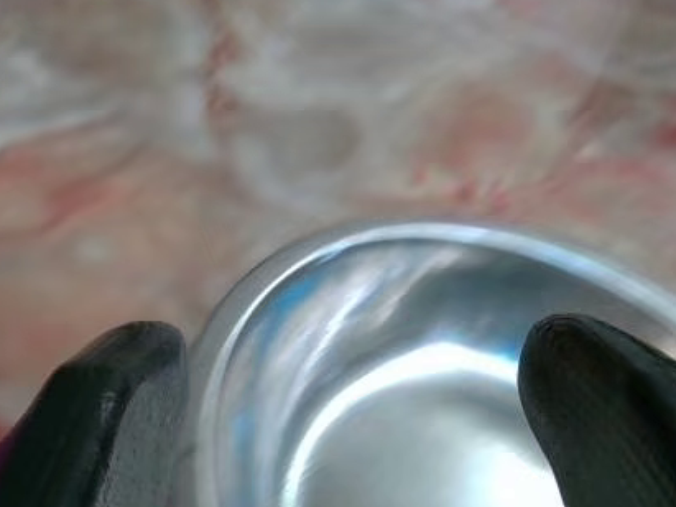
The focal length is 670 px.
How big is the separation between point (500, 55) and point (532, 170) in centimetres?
15.2

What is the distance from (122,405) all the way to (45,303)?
0.517 feet

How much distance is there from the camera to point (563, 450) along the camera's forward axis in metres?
0.094

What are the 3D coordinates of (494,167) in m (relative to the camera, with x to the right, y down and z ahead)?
(0.081, -0.044, 0.356)

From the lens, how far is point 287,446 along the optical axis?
182 mm

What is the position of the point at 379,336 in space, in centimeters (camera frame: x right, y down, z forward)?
(1.3, 2.7, 21.3)

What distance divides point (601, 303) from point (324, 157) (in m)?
0.151

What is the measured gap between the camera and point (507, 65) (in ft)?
1.555

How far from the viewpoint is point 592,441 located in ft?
0.279

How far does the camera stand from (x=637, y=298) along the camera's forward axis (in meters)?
0.214

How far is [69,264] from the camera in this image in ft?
0.741

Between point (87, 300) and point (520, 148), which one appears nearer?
point (87, 300)

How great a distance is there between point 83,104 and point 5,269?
0.111 m

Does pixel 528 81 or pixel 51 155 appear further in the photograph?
pixel 528 81

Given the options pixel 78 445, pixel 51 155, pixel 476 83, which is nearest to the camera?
pixel 78 445

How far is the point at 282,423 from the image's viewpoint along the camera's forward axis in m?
0.183

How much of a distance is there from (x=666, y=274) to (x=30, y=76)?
1.021ft

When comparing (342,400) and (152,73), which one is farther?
(152,73)

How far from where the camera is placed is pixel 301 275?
0.617 ft

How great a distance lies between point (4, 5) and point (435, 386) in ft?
0.995

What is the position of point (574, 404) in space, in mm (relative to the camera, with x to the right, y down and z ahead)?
(32, 20, 91)

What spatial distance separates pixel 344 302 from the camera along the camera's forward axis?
0.661 ft

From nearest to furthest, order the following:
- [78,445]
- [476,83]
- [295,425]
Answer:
1. [78,445]
2. [295,425]
3. [476,83]
